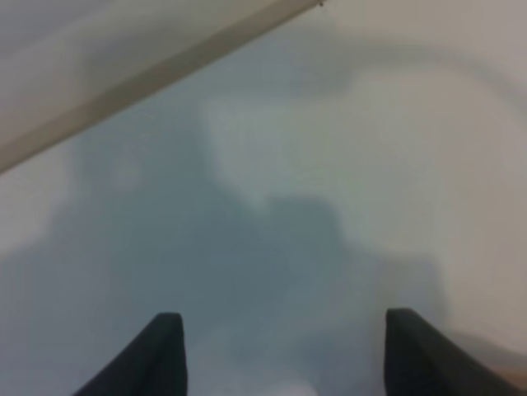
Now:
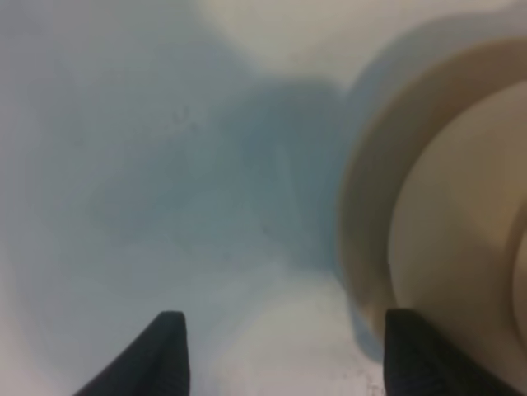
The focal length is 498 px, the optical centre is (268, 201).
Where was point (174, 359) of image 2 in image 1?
on the gripper
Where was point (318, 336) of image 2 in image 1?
out of view
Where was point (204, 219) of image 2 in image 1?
out of view
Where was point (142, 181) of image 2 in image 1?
out of view
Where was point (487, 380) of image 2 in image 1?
on the gripper
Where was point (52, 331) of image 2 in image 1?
out of view
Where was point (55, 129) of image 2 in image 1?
out of view
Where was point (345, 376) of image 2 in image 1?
out of view
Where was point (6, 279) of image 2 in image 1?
out of view
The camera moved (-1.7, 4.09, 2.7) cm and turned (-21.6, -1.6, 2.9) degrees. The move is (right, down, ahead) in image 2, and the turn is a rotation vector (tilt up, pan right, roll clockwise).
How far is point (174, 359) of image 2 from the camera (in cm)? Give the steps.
Same point in image 1: it moves with the camera, so can't triangulate
Depth ≈ 10.4 cm
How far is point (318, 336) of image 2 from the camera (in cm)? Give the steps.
Same point in image 1: out of view, so can't triangulate
Depth ≈ 17.5 cm
